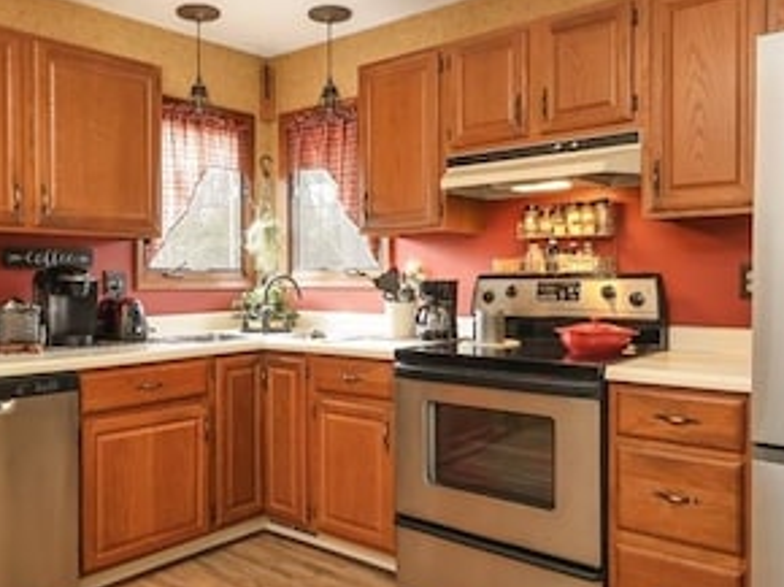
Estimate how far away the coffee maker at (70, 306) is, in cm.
324.4
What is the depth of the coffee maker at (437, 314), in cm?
347.2
